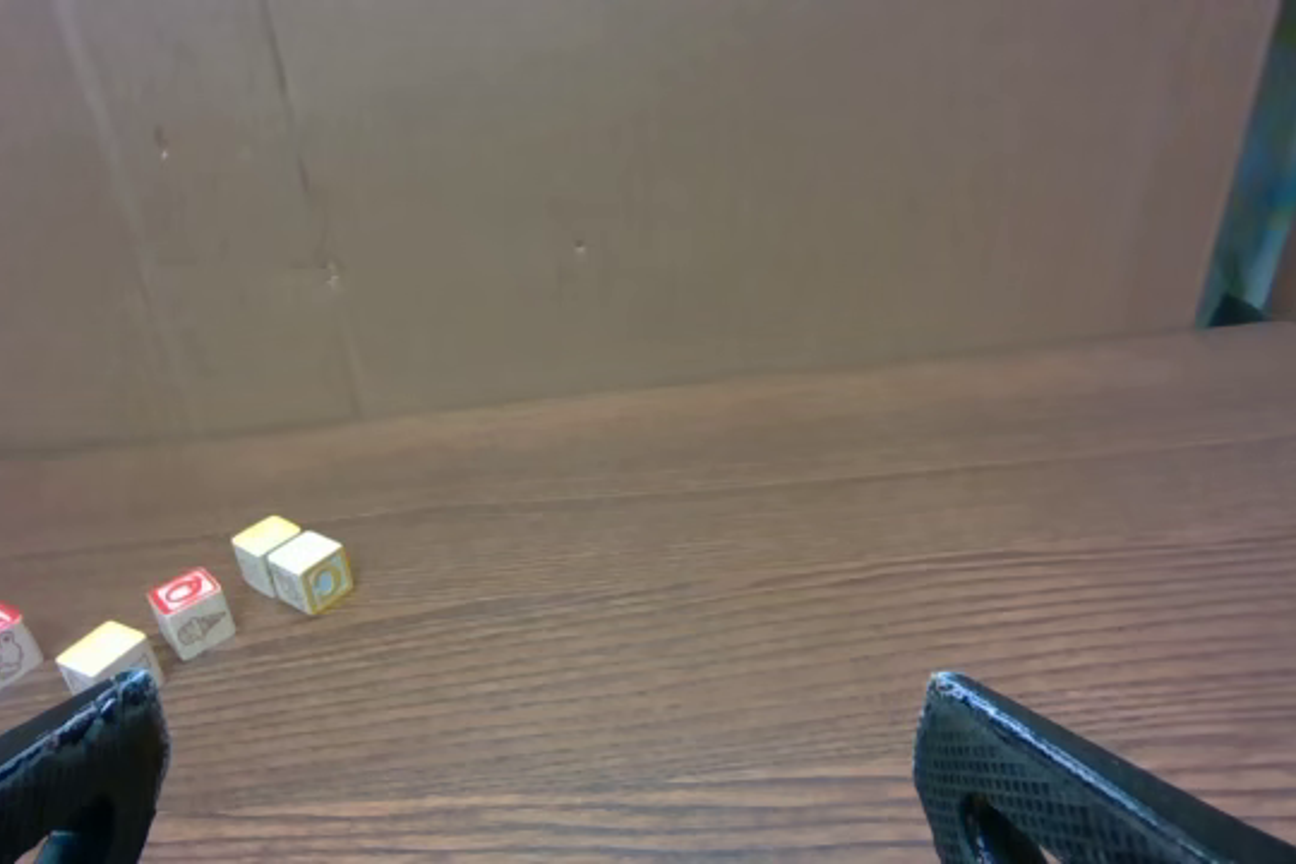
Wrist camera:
For a two-finger grasp, how wide is the cream cube near column 310, row 565? Round it. Reply in plain English.
Answer: Probably around 4 centimeters.
